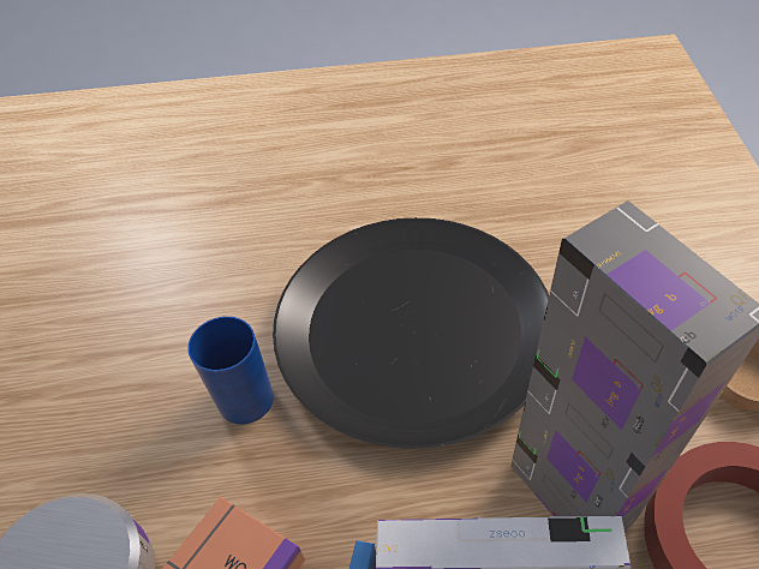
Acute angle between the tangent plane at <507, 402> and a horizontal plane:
28°
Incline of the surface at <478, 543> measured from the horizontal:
0°
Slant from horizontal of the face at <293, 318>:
27°
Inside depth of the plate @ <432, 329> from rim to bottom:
0.011 m
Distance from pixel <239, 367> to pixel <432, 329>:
0.150 m
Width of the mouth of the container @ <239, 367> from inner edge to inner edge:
0.038 m
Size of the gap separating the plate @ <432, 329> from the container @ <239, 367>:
0.009 m
